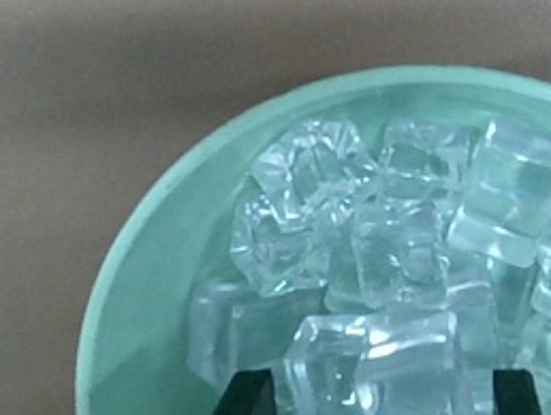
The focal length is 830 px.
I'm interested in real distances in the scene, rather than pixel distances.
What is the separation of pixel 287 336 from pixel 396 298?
0.087 ft

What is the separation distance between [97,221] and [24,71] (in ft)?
0.134

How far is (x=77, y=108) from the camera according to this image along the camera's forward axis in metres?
0.213

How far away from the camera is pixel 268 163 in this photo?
17.5 centimetres

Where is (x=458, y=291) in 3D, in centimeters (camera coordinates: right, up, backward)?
(4.0, -1.9, -18.2)

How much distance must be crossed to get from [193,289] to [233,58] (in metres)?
0.055

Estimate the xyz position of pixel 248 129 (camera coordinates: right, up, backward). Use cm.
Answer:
(-0.4, 1.4, -15.3)

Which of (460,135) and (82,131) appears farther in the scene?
(82,131)

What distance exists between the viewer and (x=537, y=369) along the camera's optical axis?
0.600 feet

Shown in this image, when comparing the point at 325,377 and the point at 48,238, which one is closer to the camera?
the point at 325,377

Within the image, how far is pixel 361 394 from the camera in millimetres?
190

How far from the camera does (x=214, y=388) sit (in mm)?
199

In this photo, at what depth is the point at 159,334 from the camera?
7.39 inches

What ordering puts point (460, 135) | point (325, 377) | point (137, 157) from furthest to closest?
1. point (137, 157)
2. point (325, 377)
3. point (460, 135)

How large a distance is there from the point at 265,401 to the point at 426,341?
42 millimetres

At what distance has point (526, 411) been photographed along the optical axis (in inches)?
5.42

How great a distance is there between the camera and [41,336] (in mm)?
233

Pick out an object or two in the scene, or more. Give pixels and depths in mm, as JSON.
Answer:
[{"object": "bowl", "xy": [156, 304], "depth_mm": 184}]
